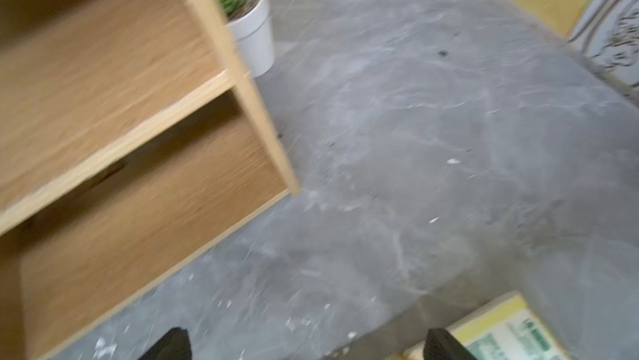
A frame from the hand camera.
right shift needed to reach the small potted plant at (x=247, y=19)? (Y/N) N
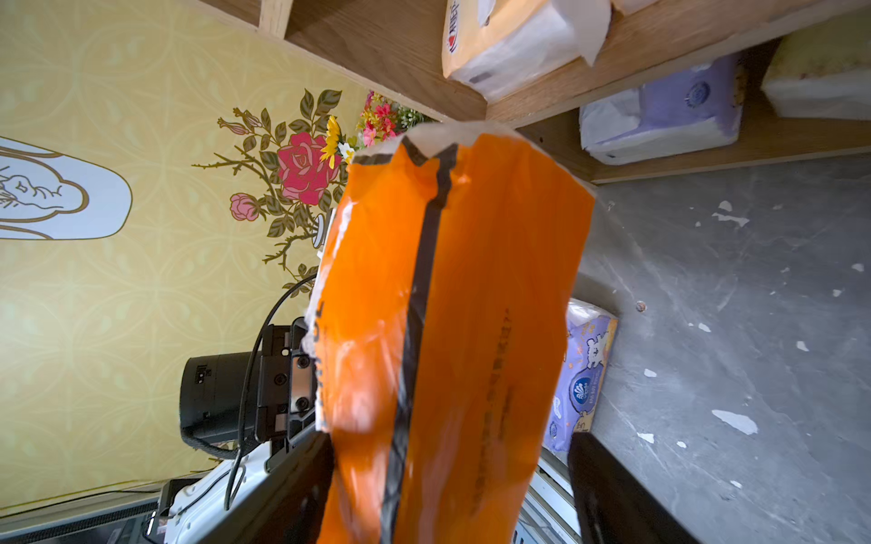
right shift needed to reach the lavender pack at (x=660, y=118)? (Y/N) Y
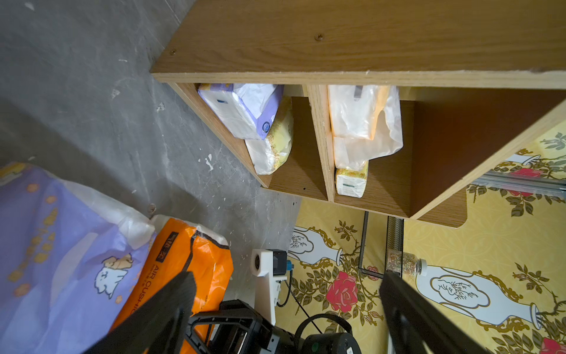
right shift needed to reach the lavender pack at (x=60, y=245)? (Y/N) N
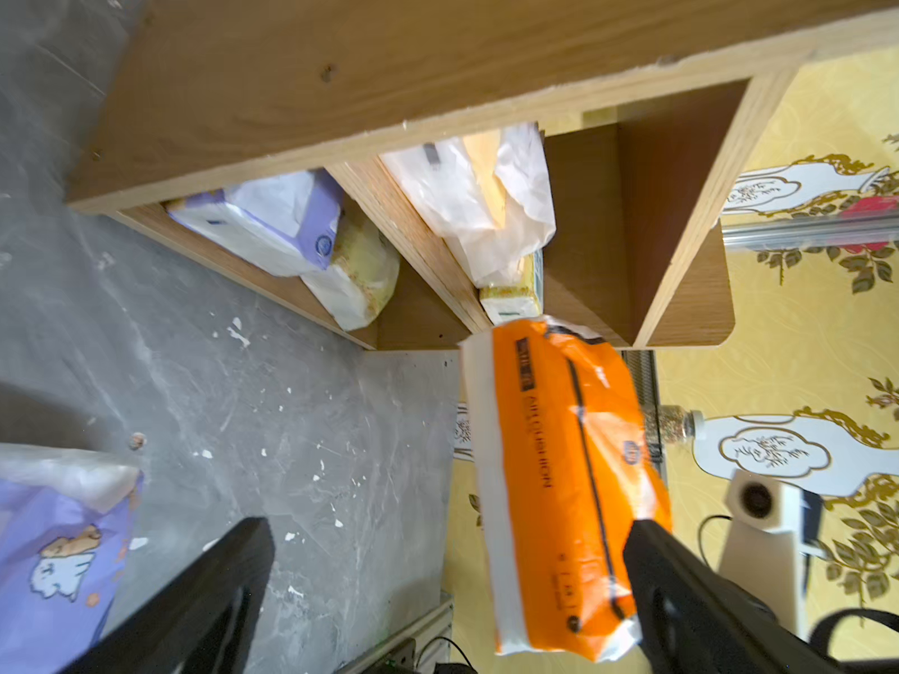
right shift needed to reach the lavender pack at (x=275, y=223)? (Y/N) N
